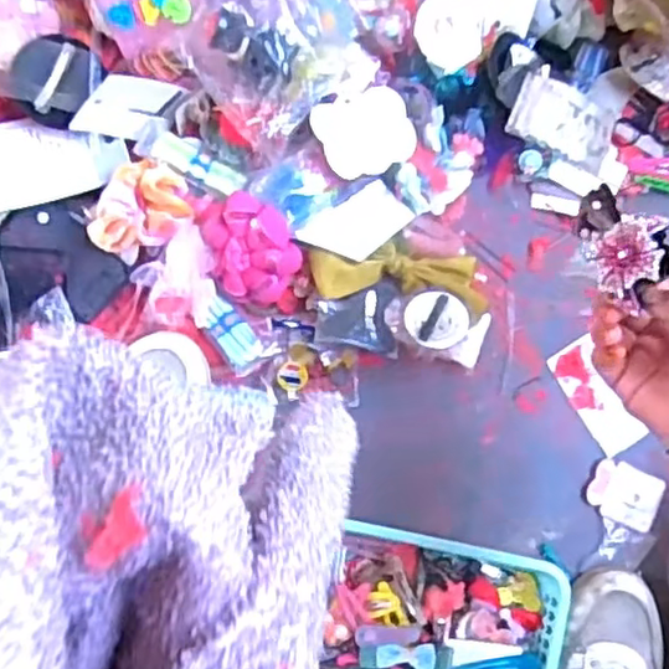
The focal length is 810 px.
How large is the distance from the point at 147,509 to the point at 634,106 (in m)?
0.68

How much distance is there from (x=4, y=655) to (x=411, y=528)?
1.838ft

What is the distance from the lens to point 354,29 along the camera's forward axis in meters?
0.65

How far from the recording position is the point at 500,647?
632 mm

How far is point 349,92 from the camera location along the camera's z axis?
66.4cm

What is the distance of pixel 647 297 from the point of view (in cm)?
45.2

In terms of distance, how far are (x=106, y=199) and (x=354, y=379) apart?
23.6 cm

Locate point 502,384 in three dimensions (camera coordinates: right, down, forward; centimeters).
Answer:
(14.5, 4.3, 69.0)

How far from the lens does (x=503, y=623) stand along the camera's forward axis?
0.64 m

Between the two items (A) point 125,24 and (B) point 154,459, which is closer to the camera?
(B) point 154,459

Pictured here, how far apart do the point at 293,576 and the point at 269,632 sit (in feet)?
0.05

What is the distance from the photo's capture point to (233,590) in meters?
0.15

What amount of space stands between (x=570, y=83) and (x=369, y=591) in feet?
1.53

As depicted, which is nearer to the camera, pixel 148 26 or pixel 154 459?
pixel 154 459

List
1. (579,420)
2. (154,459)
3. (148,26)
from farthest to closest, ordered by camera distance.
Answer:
1. (579,420)
2. (148,26)
3. (154,459)

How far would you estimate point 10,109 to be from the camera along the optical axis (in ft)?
2.23

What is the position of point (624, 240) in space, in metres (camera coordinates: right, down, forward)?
(0.159, -0.052, 0.434)

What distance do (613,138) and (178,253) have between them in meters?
0.39

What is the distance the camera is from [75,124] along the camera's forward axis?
0.63 m

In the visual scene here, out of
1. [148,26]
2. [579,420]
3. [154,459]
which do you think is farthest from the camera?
[579,420]

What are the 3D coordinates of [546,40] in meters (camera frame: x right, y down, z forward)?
(0.184, -0.254, 0.703)

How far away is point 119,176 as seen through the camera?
63.0 centimetres
